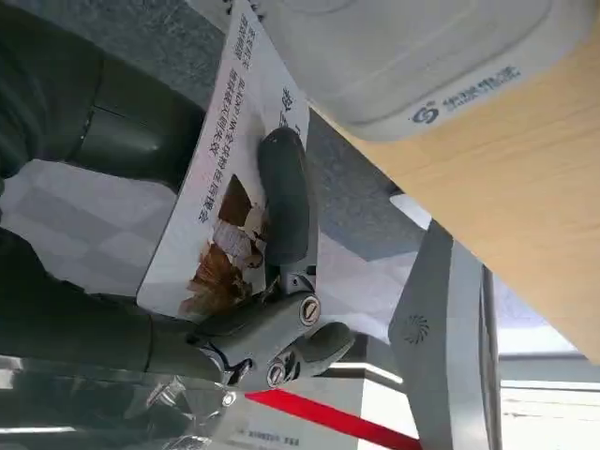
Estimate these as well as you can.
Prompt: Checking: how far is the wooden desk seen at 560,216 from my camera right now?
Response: Approx. 232mm

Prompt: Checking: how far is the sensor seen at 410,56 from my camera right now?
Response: Approx. 126mm

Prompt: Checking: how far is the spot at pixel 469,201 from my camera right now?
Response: Approx. 234mm

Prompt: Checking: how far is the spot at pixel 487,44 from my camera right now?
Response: Approx. 121mm

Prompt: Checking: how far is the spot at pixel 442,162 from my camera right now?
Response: Approx. 208mm

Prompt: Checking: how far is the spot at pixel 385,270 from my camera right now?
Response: Approx. 2044mm

